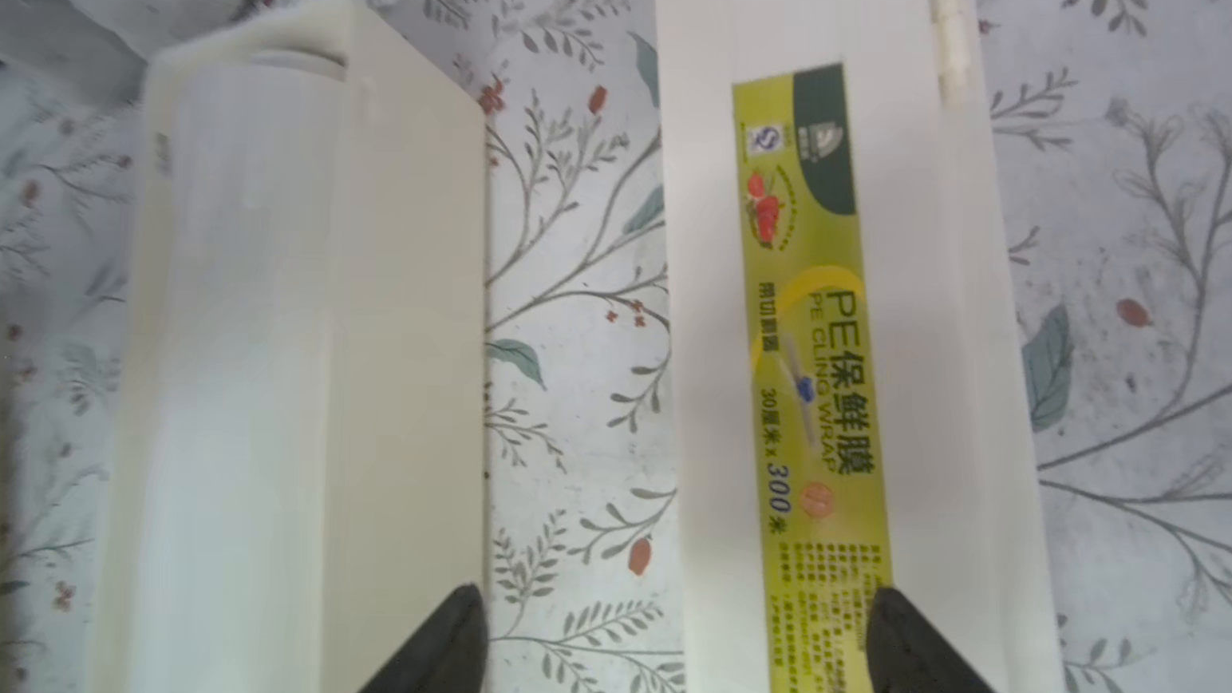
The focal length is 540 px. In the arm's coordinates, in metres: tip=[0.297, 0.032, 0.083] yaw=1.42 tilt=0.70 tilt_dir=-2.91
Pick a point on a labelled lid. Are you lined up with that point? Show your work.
Labelled lid: pixel (937, 346)
Where the gripper would land if lowered straight down: (728, 563)
Error right in the picture ≈ 0.051 m
Error up in the picture ≈ 0.050 m
Picture right, in the arm's axes = (cos(yaw), sin(yaw)) = (cos(1.42), sin(1.42)) = (0.150, 0.989)
Picture up, in the arm's axes = (-sin(yaw), cos(yaw)) = (-0.989, 0.150)
Move = error right × picture right + error up × picture up = 0.051 × (0.150, 0.989) + 0.050 × (-0.989, 0.150) = (-0.042, 0.058) m
Target = tip + move = (0.297, 0.032) + (-0.042, 0.058) = (0.255, 0.090) m
Length of the move = √((-0.042)² + 0.058²) = 0.072 m
Lined up (within 0.02 m)? 0.072 ≥ 0.02, so no
